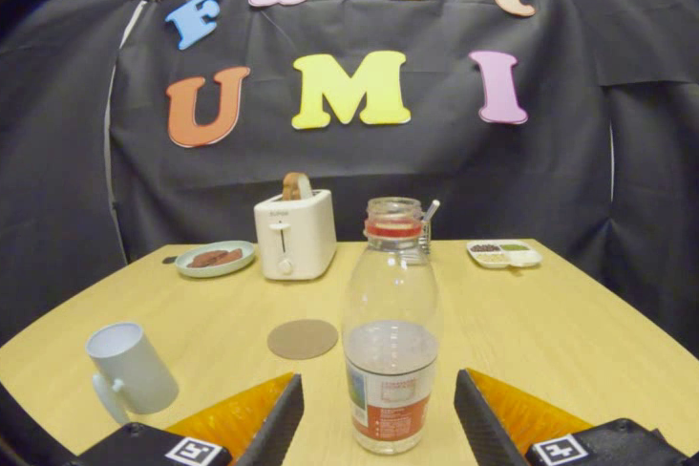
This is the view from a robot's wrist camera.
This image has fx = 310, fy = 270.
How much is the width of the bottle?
6.0 centimetres

